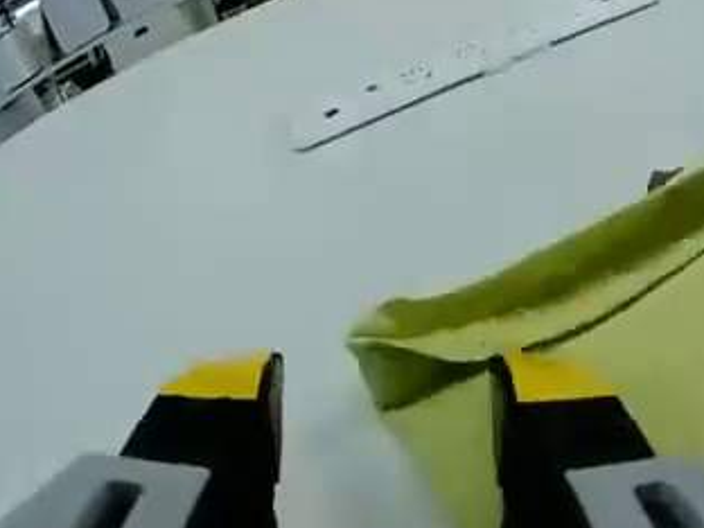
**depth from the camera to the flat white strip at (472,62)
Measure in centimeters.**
28.5

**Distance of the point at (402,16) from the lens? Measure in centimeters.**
40.2

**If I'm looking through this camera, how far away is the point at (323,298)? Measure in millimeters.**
188

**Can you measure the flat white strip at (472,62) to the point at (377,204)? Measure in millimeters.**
140

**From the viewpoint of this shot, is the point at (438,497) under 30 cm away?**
yes

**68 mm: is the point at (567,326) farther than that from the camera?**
yes

